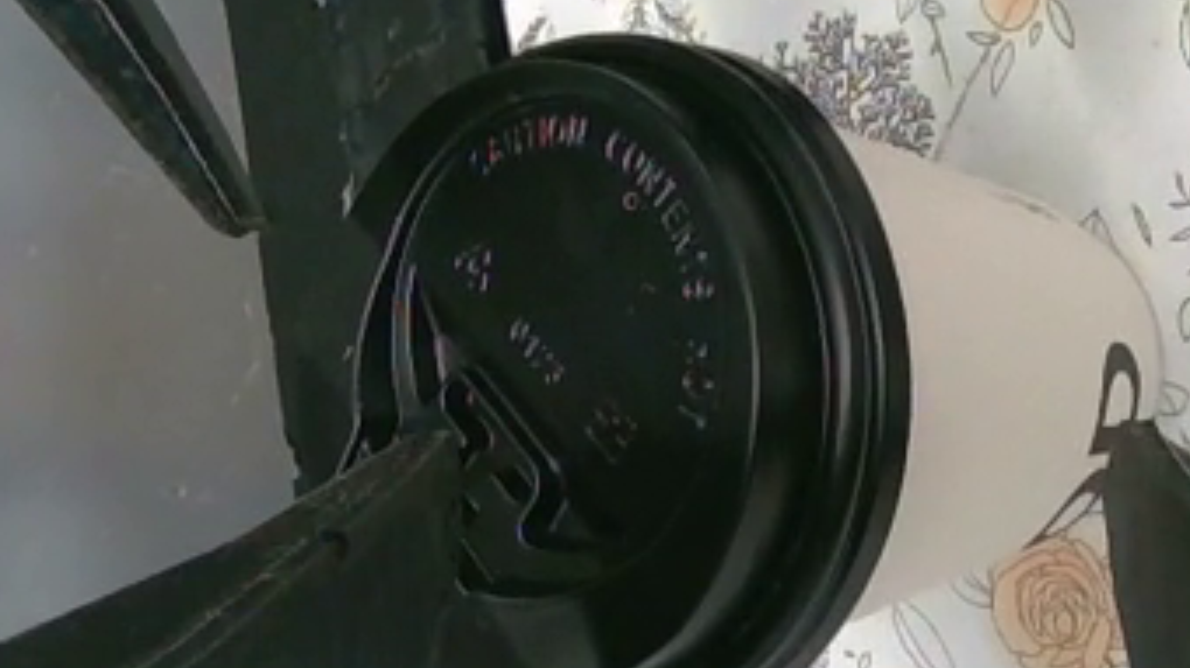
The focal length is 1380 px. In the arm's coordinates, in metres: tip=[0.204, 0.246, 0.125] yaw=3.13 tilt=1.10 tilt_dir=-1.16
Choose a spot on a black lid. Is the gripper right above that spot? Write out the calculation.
Black lid: pixel (635, 288)
Going straight down, the gripper lands at: (783, 464)
Offset right in the image ≈ -0.016 m
Offset up in the image ≈ 0.020 m
Image right, in the arm's axes = (cos(yaw), sin(yaw)) = (cos(3.13), sin(3.13)) = (-1.000, 0.012)
Image up, in the arm's axes = (-sin(yaw), cos(yaw)) = (-0.012, -1.000)
Move = offset right * image right + offset up * image up = -0.016 * (-1.000, 0.012) + 0.020 * (-0.012, -1.000) = (0.016, -0.020) m
Target = tip + move = (0.204, 0.246) + (0.016, -0.020) = (0.220, 0.226) m
Distance to move = sqrt(0.016^2 + (-0.020)^2) = 0.026 m
Lined up (within 0.02 m)? 0.026 >= 0.02, so no
